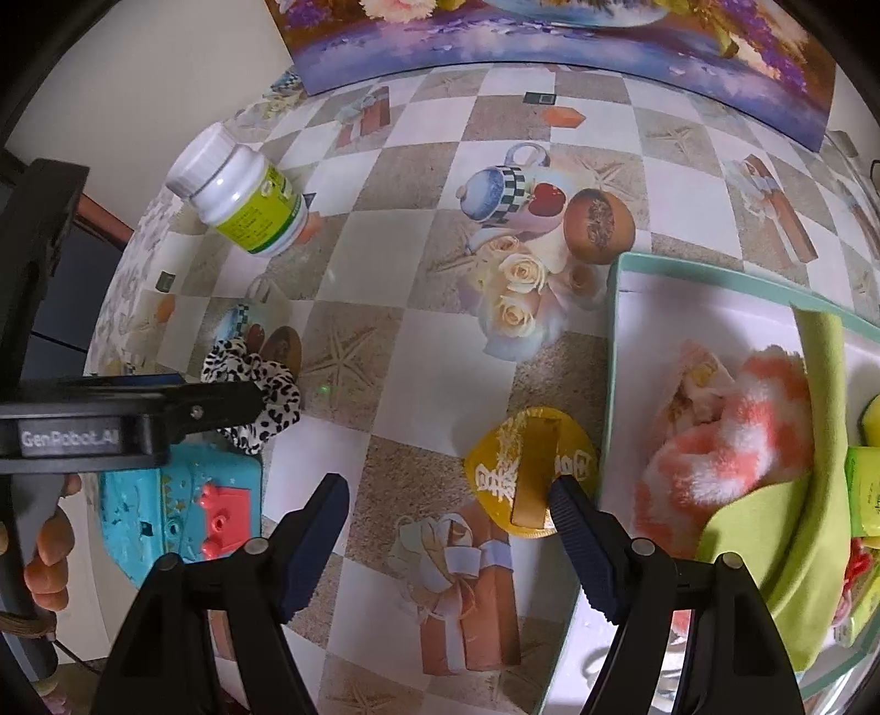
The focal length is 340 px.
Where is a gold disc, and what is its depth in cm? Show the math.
Location: (528, 467)
Endpoints: (488, 515), (580, 425)
Size in the image = √((580 − 488)² + (515 − 425)²) = 129 px
Physical size ≈ 5.0 cm
Distance = focal length × physical size ÷ size in the image = 340 × 5.0 ÷ 129 = 13.2 cm
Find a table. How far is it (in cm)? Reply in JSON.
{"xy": [417, 351], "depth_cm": 16.4}
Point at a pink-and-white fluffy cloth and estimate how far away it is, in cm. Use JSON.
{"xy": [726, 440], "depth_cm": 7.2}
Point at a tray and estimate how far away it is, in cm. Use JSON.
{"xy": [612, 330], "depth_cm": 11.2}
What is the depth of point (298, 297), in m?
0.193
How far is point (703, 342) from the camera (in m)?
0.124
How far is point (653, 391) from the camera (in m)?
0.127
